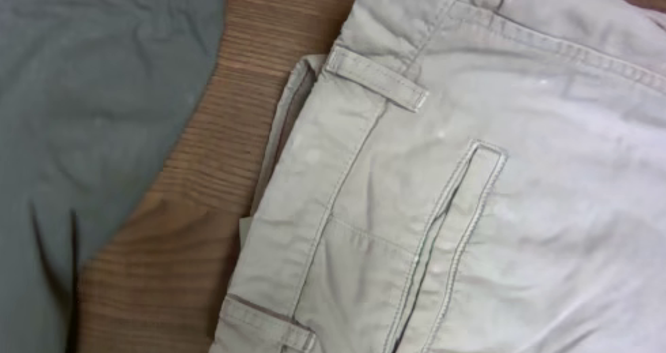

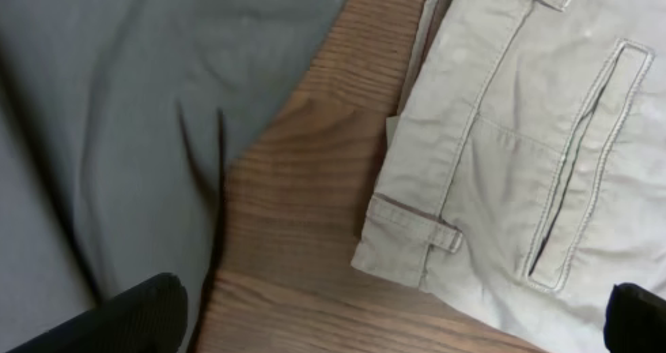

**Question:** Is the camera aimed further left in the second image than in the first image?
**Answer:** Yes.

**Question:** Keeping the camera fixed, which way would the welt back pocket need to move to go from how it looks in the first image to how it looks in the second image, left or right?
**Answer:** Right.

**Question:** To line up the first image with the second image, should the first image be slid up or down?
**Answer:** Up.

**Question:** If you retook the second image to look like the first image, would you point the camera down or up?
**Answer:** Up.

